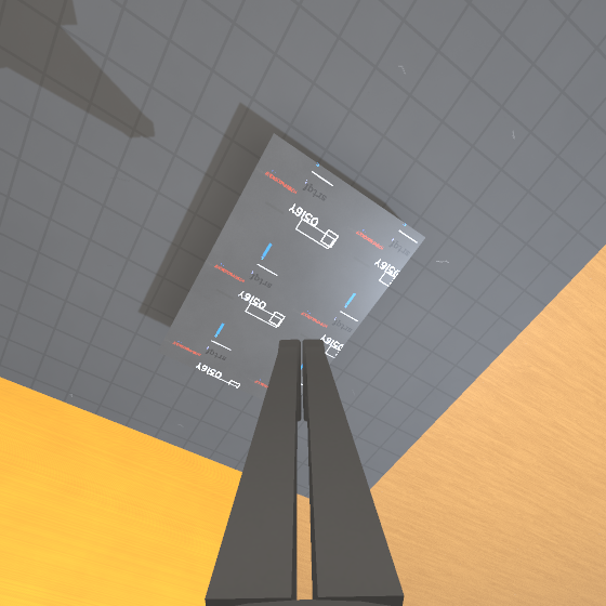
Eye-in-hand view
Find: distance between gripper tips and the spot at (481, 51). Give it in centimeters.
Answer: around 23.6 centimeters
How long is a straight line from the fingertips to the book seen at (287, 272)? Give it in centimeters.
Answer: around 11.4 centimeters
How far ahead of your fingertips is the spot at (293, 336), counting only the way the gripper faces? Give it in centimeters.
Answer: around 11.6 centimeters
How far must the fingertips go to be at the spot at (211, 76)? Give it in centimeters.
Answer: around 19.7 centimeters
